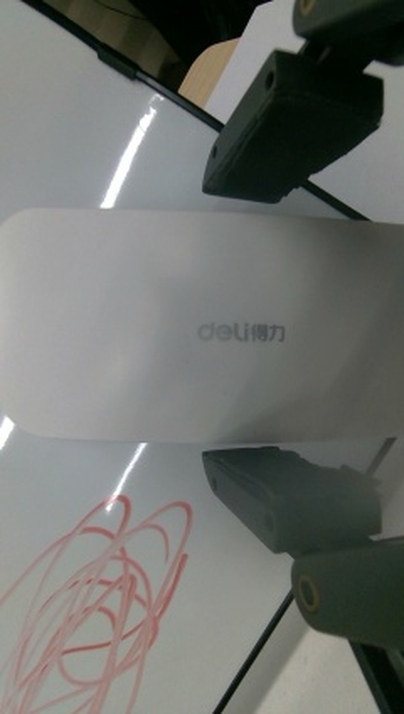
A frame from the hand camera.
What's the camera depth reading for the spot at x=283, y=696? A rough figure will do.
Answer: approximately 6 inches
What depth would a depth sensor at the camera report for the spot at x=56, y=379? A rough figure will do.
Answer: approximately 3 inches
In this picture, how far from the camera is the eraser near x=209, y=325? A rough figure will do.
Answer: approximately 3 inches
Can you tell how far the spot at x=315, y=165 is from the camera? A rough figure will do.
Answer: approximately 3 inches
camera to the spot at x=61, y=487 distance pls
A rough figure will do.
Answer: approximately 5 inches
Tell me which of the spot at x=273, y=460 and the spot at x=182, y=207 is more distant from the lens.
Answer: the spot at x=182, y=207
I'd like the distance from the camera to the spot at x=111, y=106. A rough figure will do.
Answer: approximately 4 inches
